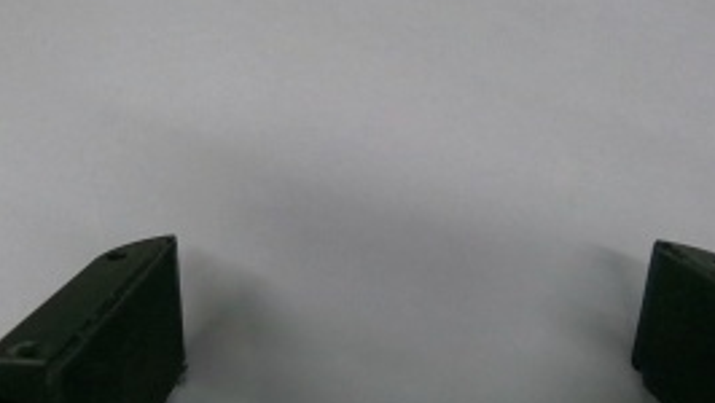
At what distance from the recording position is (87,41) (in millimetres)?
149

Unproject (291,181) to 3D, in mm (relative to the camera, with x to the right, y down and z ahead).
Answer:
(-15, -4, 133)

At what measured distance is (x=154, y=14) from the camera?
0.152 m

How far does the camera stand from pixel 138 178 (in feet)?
0.437

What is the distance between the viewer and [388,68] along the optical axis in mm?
145

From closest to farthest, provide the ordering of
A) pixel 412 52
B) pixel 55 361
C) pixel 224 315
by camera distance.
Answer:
pixel 55 361 → pixel 224 315 → pixel 412 52

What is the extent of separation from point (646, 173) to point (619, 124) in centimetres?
1.3

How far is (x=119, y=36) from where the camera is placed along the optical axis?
0.149m

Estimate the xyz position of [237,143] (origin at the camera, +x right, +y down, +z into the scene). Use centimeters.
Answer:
(-2.8, -1.3, 13.7)

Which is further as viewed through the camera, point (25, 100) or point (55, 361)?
point (25, 100)

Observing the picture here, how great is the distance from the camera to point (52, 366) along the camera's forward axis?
5.9 centimetres

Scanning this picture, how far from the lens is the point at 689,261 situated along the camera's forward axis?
87mm

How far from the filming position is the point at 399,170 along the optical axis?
0.134 meters

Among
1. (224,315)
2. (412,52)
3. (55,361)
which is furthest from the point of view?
(412,52)

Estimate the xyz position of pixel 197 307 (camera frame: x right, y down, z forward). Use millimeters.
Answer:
(-31, 21, 113)

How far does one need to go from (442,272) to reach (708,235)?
0.056 metres

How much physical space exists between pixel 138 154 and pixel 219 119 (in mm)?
20

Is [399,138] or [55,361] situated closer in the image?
[55,361]

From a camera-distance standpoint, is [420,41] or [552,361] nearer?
[552,361]

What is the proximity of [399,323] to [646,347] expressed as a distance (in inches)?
1.83

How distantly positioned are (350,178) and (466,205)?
2.7 centimetres

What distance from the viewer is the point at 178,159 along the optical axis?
13.5 cm

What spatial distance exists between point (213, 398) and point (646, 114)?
11.6cm
